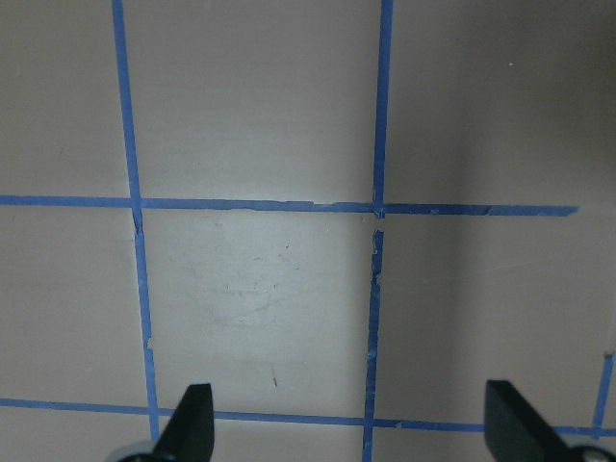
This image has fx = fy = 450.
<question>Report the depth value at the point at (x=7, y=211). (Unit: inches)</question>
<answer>Around 17.8 inches</answer>
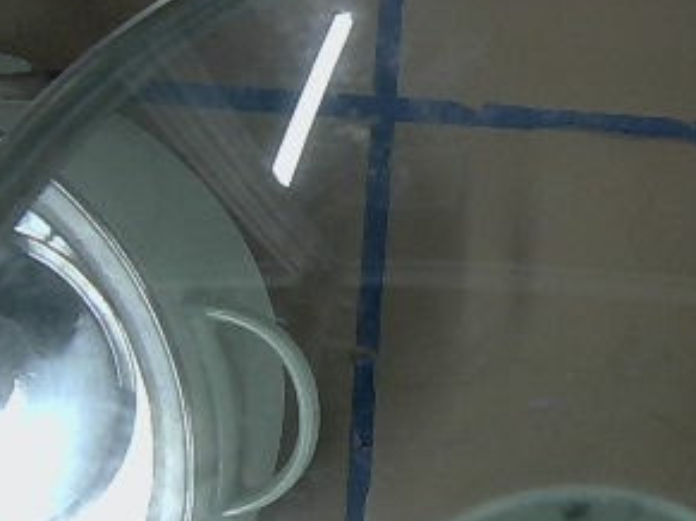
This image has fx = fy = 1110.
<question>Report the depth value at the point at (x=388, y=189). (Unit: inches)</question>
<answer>Around 18.7 inches</answer>
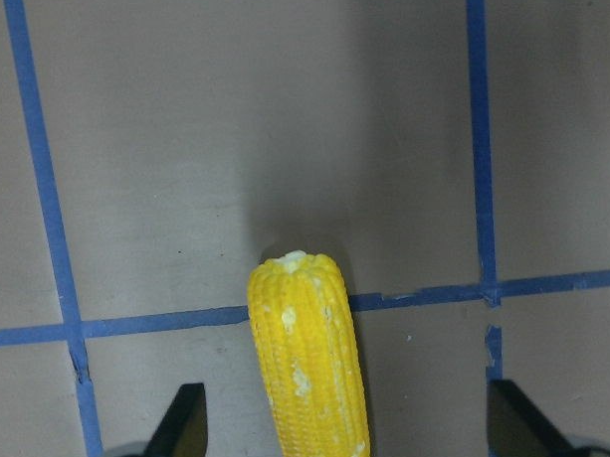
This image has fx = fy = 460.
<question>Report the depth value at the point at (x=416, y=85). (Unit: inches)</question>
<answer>Around 9.7 inches</answer>
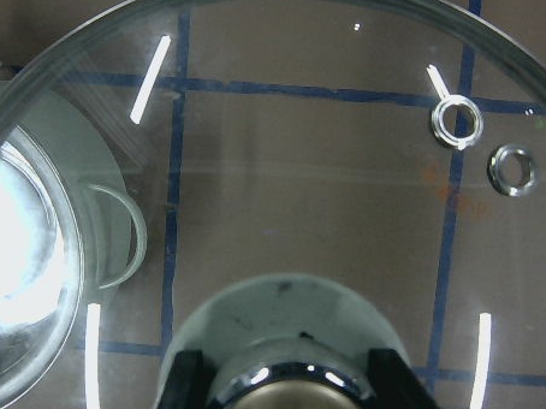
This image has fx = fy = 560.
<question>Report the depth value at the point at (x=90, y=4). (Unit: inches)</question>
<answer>Around 17.6 inches</answer>
